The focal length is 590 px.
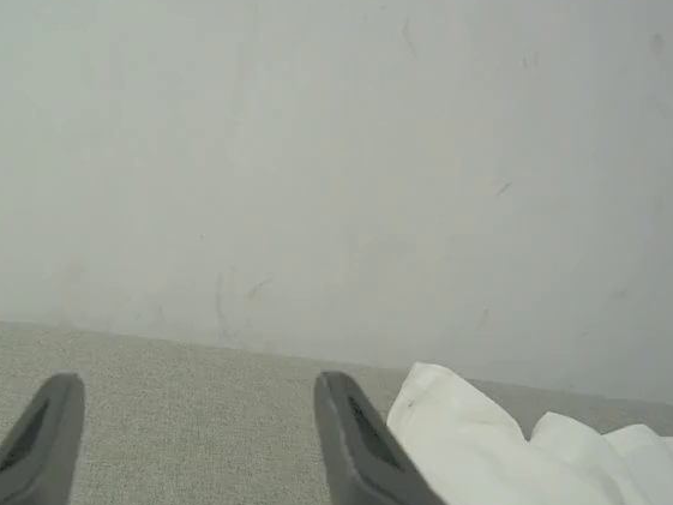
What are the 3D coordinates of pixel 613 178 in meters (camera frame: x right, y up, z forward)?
(0.238, 0.063, 0.582)

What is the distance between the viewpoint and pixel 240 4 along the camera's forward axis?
47.7 cm

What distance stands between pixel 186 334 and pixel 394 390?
0.246m

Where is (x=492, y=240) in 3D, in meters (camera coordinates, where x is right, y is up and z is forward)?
(0.139, 0.009, 0.590)

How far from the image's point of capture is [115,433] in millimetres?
305

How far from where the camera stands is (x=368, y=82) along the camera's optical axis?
0.516 m

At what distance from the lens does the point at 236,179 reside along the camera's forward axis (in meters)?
0.530

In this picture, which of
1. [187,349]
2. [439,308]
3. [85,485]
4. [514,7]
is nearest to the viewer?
[85,485]

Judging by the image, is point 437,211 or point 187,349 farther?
point 437,211

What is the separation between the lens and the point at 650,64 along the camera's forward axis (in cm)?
54.6

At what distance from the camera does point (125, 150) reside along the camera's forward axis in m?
0.505

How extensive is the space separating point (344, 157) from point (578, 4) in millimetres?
211

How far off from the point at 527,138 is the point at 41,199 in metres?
0.430

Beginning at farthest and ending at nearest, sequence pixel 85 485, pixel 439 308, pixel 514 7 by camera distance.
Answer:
pixel 439 308 → pixel 514 7 → pixel 85 485

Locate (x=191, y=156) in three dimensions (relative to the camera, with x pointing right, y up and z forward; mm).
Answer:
(-128, 84, 516)

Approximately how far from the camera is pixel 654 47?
54.1cm

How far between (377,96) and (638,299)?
0.334 m

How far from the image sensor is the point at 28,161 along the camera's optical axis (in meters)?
0.493

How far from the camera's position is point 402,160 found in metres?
0.546

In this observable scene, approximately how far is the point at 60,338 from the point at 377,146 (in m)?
0.309

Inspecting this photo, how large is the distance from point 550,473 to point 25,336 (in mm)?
350

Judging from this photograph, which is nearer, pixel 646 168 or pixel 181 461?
pixel 181 461

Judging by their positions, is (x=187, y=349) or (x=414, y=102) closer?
(x=187, y=349)
